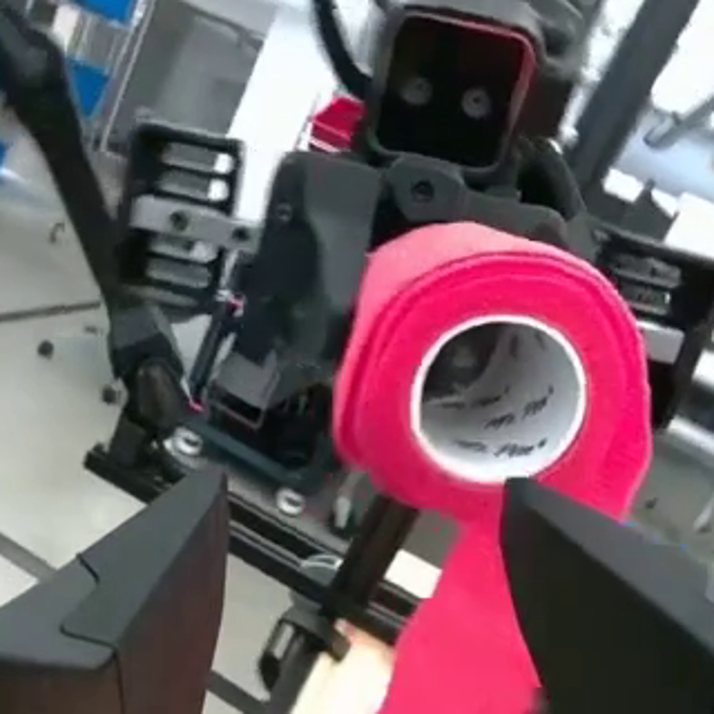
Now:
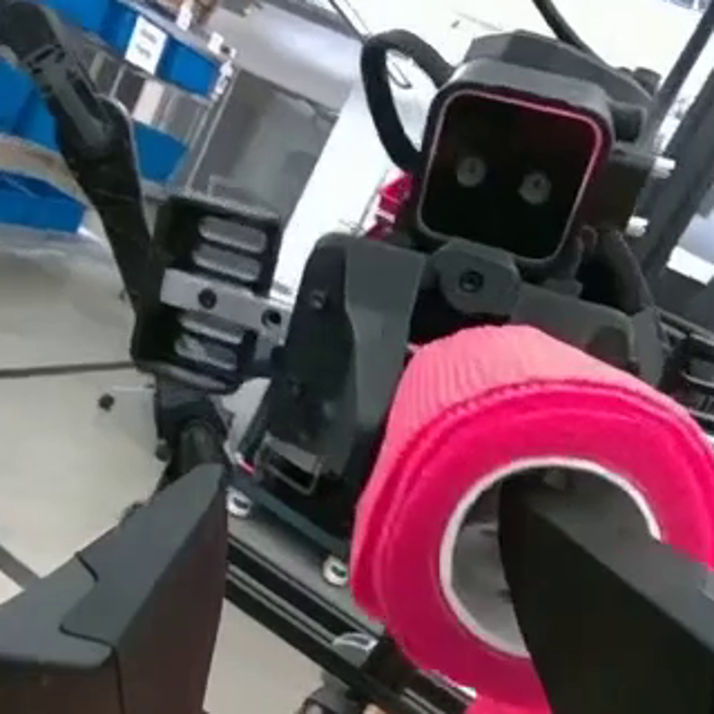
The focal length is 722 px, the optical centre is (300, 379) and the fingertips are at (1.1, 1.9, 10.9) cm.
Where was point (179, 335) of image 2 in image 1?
[150, 259]
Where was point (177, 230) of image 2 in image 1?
[144, 157]
